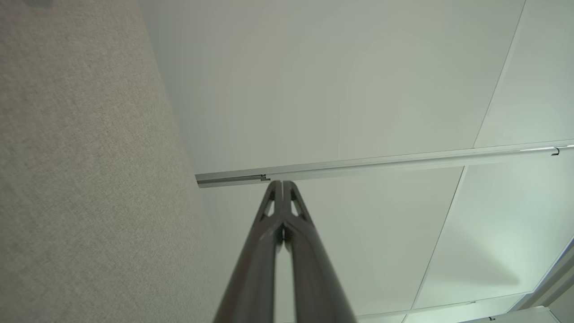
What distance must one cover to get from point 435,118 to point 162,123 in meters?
0.665

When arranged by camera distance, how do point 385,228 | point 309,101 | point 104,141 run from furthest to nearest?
point 385,228 > point 309,101 > point 104,141

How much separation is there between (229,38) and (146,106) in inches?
12.28

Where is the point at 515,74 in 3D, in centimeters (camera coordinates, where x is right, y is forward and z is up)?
(61.8, 55.2, 21.4)

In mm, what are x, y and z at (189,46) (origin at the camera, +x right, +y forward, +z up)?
(-225, 520, 256)

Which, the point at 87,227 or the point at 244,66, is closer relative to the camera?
the point at 87,227

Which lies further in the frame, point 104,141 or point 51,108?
point 104,141

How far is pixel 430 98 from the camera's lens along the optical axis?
57.6cm

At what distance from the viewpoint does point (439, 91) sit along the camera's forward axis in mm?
569

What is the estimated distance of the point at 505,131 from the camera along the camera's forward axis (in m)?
0.623

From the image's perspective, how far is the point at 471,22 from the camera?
0.493 m

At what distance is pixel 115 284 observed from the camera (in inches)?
7.58

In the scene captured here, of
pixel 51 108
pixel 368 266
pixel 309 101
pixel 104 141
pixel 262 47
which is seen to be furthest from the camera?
pixel 368 266

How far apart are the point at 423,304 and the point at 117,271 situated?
1.377m

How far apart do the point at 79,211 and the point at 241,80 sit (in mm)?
451

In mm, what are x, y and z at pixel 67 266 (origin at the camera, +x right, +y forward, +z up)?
(-157, 151, -81)

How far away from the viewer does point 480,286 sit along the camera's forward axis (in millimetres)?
1004

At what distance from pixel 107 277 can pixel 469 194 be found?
38.31 inches

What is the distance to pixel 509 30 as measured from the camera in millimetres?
507

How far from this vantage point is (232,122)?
1.982 ft

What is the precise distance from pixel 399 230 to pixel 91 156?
35.78 inches

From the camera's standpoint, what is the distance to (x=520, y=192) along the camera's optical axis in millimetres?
733

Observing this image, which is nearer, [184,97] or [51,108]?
[51,108]
